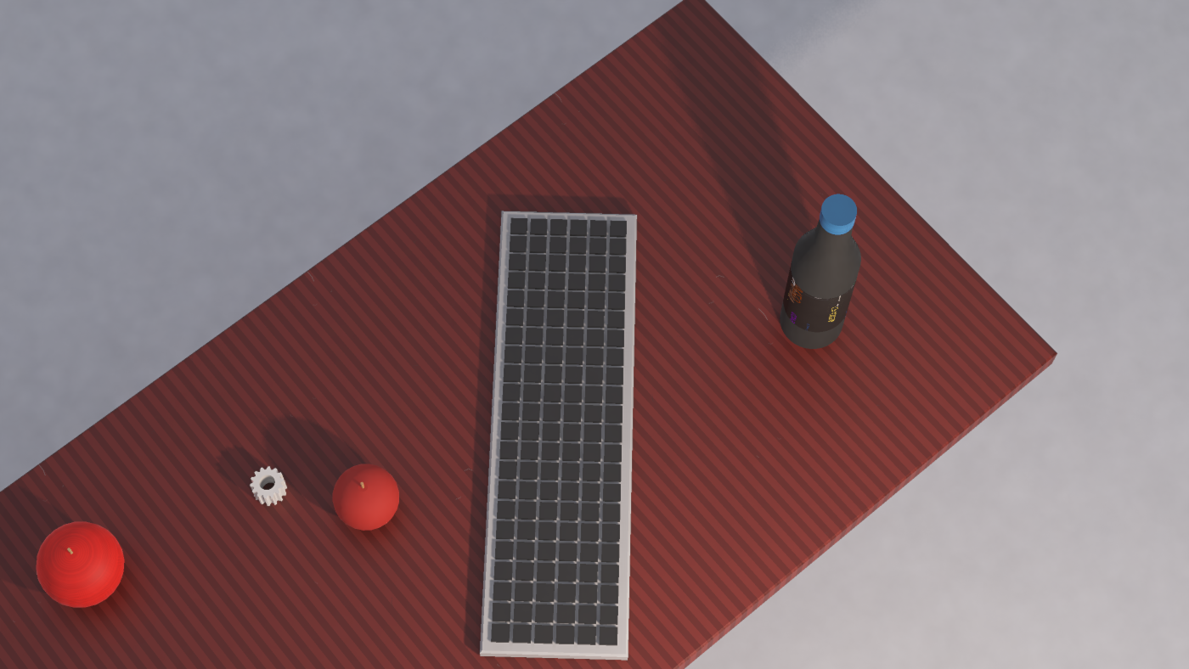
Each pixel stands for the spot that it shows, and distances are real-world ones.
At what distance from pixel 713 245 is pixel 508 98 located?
2.682 ft

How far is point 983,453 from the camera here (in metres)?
2.545

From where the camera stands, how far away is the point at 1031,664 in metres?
2.441

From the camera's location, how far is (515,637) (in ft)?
5.962

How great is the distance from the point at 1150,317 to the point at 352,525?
4.000ft

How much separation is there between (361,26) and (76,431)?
66.7 cm

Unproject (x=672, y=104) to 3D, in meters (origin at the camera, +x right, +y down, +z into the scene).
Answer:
(0.077, -0.228, 2.049)

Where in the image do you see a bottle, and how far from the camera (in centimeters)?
(822,277), 181.0 centimeters

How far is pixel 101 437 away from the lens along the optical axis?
6.256 feet

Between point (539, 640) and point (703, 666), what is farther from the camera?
point (703, 666)

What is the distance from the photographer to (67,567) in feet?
5.863

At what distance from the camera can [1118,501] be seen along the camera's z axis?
252.2 cm

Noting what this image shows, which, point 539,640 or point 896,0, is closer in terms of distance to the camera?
point 539,640

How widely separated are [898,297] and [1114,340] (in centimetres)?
73.7

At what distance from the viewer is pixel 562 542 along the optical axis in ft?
6.086

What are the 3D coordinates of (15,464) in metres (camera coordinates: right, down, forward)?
(-0.709, 0.160, 2.533)

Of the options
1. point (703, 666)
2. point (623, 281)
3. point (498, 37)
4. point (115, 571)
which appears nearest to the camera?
point (115, 571)

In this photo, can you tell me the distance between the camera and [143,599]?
72.69 inches
